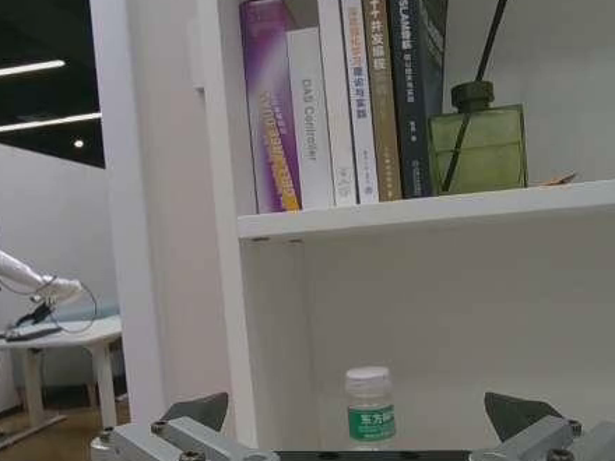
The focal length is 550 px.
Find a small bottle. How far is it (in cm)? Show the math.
Location: (369, 384)
Endpoints: (348, 410), (393, 406)
Size in pixels = sqrt((393 - 348)^2 + (410 - 406)^2) = 45 px
Actual size ≈ 3.8 cm
Distance = focal length * actual size / size in pixels = 550 * 3.8 / 45 = 46.4 cm
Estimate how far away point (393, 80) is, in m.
0.49
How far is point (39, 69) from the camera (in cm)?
613.0
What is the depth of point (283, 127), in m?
0.51
